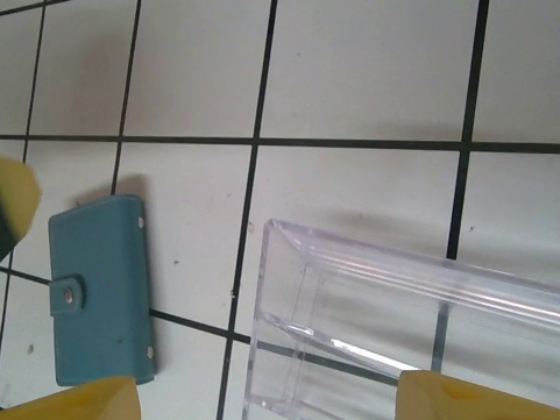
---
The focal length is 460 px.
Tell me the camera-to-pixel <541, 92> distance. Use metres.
0.18 m
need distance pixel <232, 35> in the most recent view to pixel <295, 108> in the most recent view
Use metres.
0.06 m
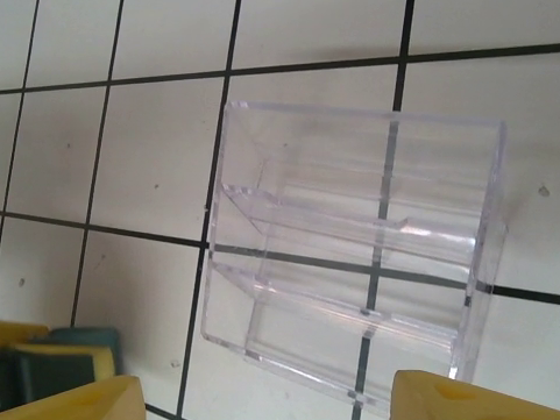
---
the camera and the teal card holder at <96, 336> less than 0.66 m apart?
Yep
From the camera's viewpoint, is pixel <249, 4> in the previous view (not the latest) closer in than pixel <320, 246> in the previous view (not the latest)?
Nope
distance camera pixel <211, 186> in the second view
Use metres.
0.26 m
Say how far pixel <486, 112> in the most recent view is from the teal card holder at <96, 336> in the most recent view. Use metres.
0.24 m
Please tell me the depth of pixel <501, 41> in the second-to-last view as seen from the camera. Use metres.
0.19 m
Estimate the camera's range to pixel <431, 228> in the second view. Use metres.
0.20 m
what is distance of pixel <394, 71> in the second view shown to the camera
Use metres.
0.22 m
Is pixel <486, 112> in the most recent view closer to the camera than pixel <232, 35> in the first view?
Yep
